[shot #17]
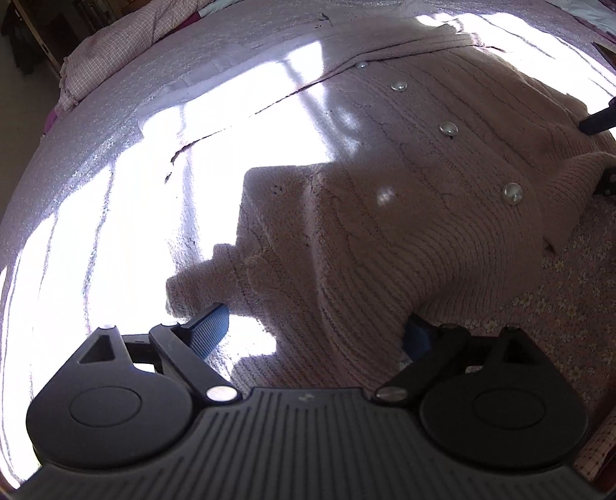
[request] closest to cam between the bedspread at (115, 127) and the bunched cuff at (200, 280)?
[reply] The bunched cuff.
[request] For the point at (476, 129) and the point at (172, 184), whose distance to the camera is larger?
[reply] The point at (172, 184).
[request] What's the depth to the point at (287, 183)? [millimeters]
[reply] 180 millimeters.
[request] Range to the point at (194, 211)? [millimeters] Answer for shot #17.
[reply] 192 millimeters.
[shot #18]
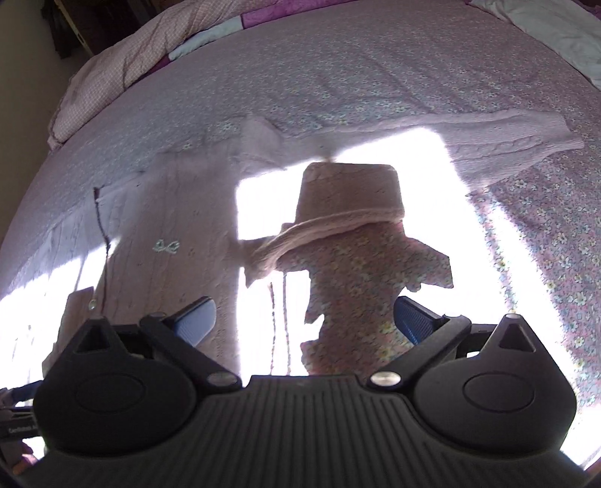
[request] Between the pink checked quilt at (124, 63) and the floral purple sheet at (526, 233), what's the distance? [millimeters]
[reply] 1115 millimeters.
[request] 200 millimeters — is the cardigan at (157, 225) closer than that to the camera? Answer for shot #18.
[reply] No.
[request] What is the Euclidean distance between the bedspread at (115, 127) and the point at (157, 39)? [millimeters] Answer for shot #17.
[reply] 657 millimeters.
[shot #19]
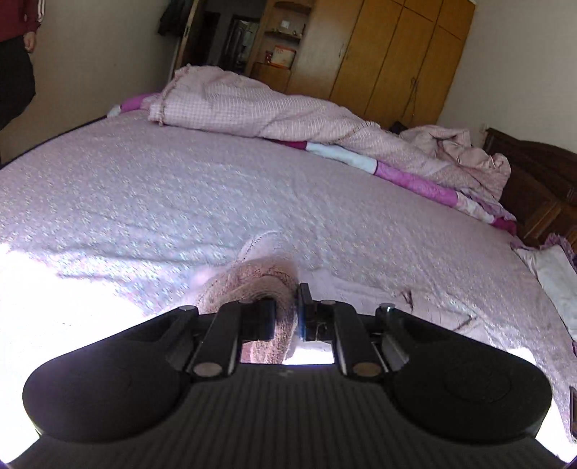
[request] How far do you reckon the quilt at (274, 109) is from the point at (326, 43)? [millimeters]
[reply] 1769 millimeters.
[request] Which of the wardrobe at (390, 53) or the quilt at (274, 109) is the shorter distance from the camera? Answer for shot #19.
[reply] The quilt.
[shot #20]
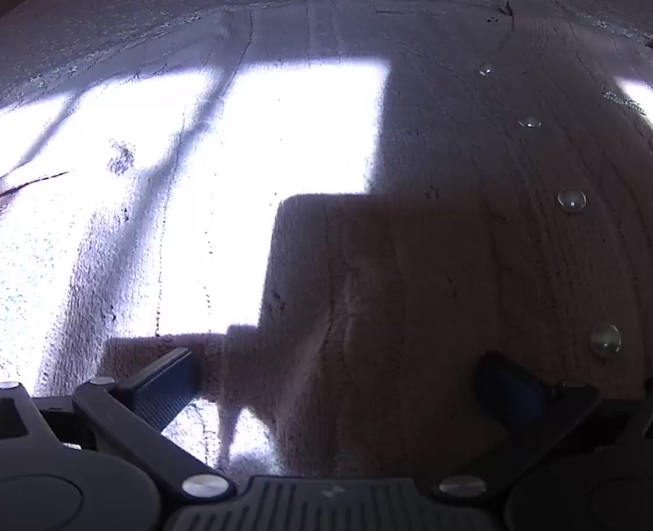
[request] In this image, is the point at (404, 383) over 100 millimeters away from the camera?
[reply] Yes.
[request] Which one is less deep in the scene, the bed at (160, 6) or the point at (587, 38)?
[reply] The point at (587, 38).
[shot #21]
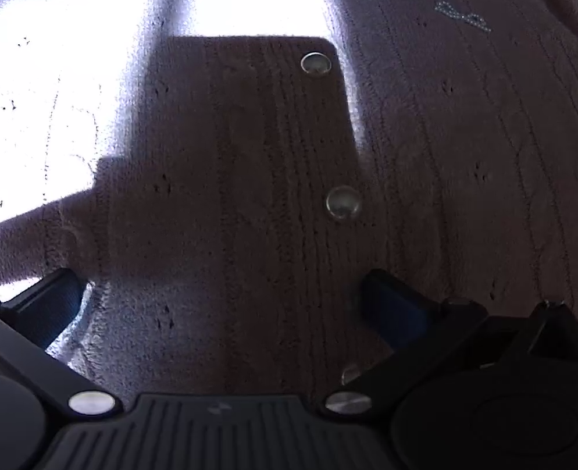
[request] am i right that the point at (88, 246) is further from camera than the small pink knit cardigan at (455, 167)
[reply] No.
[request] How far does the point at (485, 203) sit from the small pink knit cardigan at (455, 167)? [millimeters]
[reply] 20 millimeters.
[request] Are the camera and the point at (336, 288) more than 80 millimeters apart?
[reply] Yes.
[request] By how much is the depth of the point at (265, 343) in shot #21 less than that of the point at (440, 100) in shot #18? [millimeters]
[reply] 137 millimeters.
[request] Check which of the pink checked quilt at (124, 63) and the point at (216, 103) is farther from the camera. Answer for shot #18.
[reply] The pink checked quilt at (124, 63).
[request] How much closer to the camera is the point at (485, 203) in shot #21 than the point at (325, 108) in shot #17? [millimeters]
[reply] 44 millimeters.
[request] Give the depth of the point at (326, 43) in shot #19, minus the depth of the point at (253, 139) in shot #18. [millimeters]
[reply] 1752 millimeters.
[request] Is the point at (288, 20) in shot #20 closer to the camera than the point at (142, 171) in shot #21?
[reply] No.
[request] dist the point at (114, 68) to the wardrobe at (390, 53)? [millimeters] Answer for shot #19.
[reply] 2432 millimeters.
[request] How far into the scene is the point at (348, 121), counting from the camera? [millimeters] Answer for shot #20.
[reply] 226 millimeters.
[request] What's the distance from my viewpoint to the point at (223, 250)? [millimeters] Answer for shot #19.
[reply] 391 millimeters.
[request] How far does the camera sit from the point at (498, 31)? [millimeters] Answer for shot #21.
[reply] 215 millimeters.
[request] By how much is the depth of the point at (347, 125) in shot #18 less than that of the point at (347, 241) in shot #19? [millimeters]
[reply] 254 millimeters.
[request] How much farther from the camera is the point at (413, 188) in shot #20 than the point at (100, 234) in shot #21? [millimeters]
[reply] 48 millimeters.
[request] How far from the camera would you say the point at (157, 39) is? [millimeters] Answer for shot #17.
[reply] 695 millimeters.
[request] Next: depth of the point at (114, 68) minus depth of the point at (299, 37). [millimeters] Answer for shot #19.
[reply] -632 millimeters.
